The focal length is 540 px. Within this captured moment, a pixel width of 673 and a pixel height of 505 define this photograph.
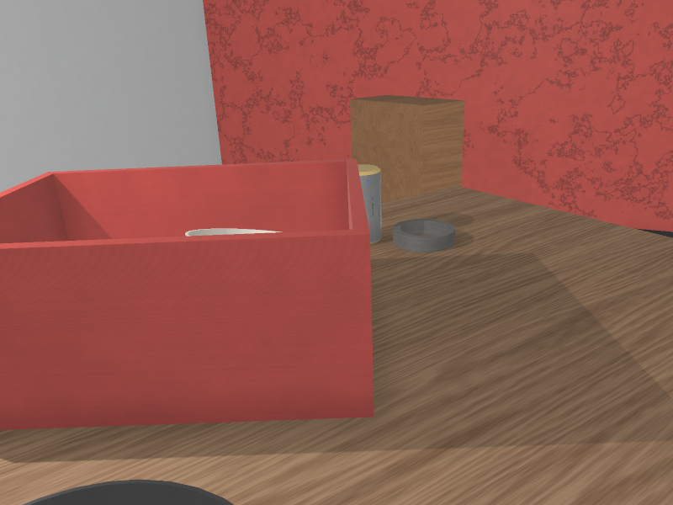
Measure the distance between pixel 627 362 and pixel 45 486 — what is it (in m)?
0.533

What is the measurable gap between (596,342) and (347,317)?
0.303 metres

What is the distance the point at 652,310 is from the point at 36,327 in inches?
25.47

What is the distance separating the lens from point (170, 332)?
0.448 m

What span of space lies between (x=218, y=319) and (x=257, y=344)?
0.128ft

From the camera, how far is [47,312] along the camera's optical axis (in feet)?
1.449

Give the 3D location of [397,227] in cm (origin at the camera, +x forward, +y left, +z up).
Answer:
(89.2, -10.0, 4.1)

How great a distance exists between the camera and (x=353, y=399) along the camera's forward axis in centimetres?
47.1

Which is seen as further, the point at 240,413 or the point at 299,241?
the point at 240,413

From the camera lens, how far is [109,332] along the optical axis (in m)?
0.448

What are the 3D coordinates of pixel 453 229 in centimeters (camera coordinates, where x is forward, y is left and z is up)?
(87.2, -18.7, 3.7)

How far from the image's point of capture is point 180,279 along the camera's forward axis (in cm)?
43.1

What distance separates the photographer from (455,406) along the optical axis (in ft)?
1.599

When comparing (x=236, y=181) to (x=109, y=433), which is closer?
(x=109, y=433)

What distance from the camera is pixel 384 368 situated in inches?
21.63

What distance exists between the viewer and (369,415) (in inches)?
18.79

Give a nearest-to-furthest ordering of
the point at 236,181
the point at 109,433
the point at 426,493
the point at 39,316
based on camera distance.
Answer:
the point at 426,493, the point at 39,316, the point at 109,433, the point at 236,181

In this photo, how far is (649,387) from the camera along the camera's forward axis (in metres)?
0.501

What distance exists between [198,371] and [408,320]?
273 mm

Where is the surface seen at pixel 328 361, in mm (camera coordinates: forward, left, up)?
(458, 7, -92)

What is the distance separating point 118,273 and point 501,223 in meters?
0.714

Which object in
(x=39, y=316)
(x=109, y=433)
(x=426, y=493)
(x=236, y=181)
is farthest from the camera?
(x=236, y=181)
